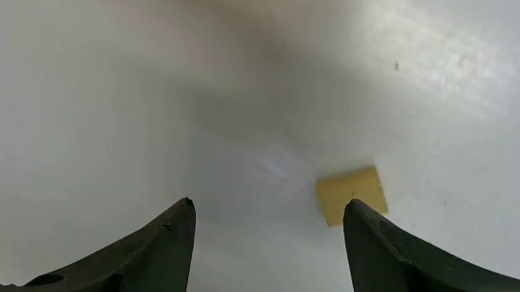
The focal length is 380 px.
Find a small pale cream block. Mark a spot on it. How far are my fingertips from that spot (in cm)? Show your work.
Where the fingertips would meet: at (269, 205), depth: about 14.9 cm
Small pale cream block: at (338, 189), depth: about 19.4 cm
Ahead = object depth - fingertip depth = 19.4 - 14.9 = 4.5 cm
Right of the fingertips: about 3.4 cm
Down from the fingertips: about -0.2 cm
Straight-line distance = sqrt(ahead^2 + right^2 + down^2) = sqrt(4.5^2 + 3.4^2 + (-0.2)^2) = 5.6 cm
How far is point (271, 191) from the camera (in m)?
0.207
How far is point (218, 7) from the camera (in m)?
0.182
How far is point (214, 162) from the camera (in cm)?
20.6
